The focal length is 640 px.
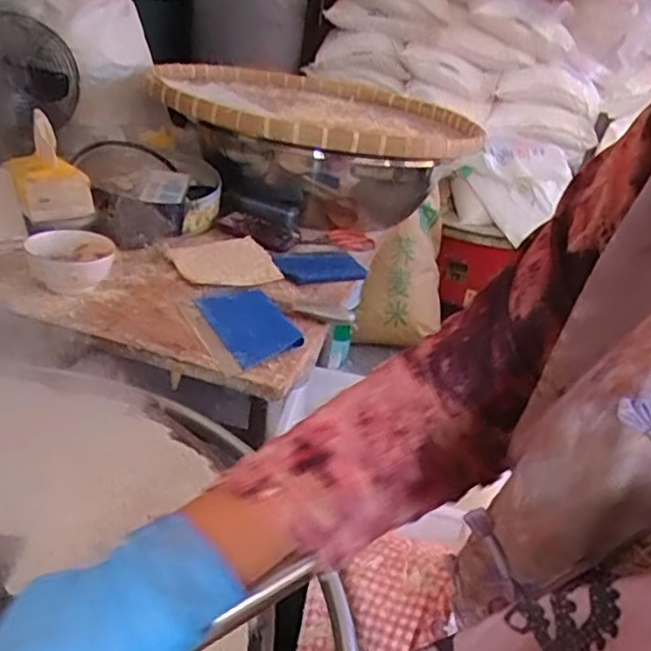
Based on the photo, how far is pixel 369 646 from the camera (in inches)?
21.62

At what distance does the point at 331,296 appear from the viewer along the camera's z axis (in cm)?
99.5

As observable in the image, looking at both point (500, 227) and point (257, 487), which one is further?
point (500, 227)

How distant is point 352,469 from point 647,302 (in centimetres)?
17.6

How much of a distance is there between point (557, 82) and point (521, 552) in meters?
2.030

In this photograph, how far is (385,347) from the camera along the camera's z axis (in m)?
1.975

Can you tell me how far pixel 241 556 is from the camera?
304 mm

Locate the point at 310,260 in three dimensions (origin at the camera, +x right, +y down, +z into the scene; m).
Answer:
(-0.026, -0.112, 1.100)

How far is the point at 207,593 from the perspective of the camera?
0.291 m

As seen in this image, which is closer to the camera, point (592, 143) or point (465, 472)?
point (465, 472)

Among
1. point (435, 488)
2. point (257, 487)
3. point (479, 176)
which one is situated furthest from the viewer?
point (479, 176)

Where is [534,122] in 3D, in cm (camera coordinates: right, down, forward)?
(64.0, -62.4, 196.7)

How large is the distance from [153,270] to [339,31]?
1.206 meters

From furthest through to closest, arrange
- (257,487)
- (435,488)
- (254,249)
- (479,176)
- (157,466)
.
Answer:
1. (479,176)
2. (254,249)
3. (157,466)
4. (435,488)
5. (257,487)

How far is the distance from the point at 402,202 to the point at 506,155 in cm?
82.5

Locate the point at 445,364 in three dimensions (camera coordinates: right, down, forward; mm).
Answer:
(68, 22, 360)

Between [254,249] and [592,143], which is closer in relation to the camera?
[254,249]

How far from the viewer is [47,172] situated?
1001 mm

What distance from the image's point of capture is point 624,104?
2013 mm

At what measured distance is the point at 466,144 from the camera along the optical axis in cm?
115.7

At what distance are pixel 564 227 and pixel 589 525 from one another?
13.7 centimetres

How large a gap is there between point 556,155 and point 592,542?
1.858 m

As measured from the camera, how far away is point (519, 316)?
31.7cm
